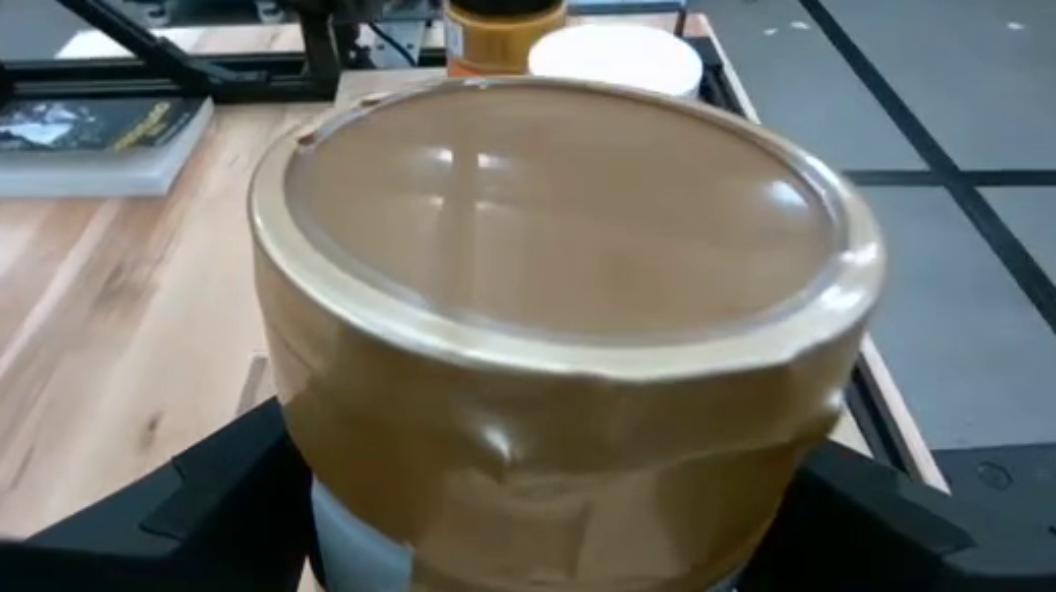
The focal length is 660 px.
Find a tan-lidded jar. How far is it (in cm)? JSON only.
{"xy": [560, 369], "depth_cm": 5.0}
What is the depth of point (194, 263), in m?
0.507
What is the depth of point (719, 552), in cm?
6.6
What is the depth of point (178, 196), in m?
0.568
